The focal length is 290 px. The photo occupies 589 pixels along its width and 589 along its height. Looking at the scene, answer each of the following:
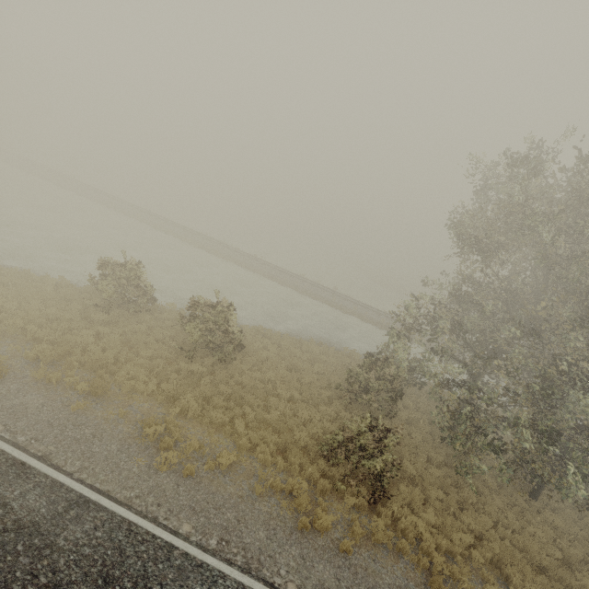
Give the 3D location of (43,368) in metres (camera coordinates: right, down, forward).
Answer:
(-8.50, 2.51, 9.98)

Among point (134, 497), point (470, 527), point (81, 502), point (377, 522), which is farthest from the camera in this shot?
point (470, 527)

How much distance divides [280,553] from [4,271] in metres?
18.4

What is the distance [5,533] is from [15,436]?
112 inches

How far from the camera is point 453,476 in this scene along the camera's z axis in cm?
1310

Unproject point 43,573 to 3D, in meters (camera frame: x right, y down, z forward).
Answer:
(-4.88, 5.44, 5.73)

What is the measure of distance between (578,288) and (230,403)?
14051mm

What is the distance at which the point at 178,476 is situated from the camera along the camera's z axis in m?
8.74

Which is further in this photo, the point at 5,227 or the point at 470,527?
the point at 5,227

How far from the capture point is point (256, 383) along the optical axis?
46.3 ft

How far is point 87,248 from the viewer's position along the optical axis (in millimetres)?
23672

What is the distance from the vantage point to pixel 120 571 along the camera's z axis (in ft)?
20.3

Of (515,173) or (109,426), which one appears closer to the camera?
(109,426)

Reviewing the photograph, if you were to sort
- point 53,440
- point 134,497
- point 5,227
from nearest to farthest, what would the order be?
1. point 134,497
2. point 53,440
3. point 5,227

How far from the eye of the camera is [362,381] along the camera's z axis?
15086 mm

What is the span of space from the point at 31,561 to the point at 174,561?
8.96 feet

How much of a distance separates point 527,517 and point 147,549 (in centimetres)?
1486

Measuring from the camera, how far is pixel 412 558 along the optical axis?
897cm

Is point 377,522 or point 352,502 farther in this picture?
point 352,502

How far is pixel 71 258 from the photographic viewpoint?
68.7 ft

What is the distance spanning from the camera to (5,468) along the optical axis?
7.16m
